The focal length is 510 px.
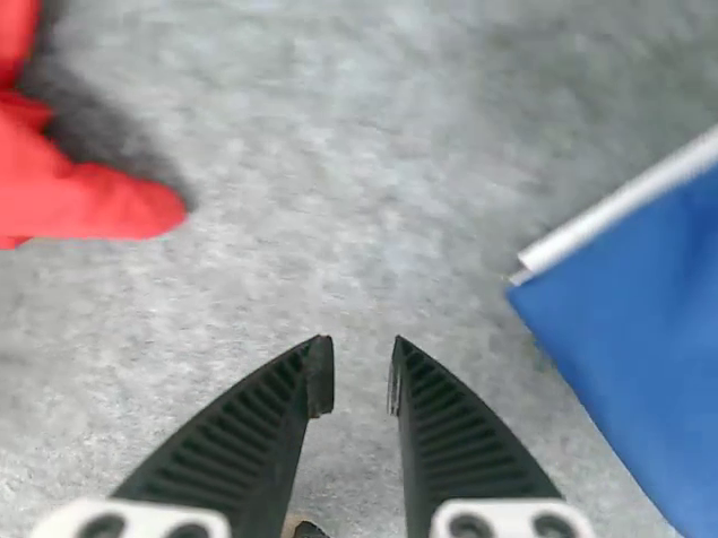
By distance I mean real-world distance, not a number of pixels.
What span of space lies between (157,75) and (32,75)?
44mm

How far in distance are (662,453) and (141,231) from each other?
8.20 inches

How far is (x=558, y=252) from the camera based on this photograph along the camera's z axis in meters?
0.185

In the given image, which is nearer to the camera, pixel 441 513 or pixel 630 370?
pixel 441 513

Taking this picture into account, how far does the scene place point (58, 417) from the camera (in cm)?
24.8

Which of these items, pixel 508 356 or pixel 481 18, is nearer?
pixel 481 18

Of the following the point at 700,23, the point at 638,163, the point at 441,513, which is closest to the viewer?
the point at 441,513

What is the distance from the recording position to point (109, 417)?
0.247 m

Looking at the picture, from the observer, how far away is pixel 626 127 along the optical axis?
0.578 feet

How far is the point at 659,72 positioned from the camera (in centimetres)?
16.8

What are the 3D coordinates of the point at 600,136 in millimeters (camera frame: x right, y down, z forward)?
(85, -47, 178)

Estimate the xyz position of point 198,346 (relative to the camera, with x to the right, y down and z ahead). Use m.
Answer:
(-0.071, 0.034, 0.226)

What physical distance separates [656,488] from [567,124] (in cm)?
14.3

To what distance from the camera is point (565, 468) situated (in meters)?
0.251

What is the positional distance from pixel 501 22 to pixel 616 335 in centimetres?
11.2

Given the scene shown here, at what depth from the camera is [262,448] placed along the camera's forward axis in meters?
0.092

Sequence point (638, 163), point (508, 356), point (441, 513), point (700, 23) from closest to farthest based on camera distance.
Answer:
point (441, 513)
point (700, 23)
point (638, 163)
point (508, 356)

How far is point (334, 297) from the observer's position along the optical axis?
212 mm

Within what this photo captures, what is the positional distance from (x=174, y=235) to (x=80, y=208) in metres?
0.038

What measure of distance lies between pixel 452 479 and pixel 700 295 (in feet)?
0.443

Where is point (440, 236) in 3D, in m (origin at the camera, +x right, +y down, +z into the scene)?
(0.032, -0.013, 0.198)

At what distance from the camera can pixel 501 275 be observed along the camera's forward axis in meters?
0.204

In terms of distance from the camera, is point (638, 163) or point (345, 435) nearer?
point (638, 163)
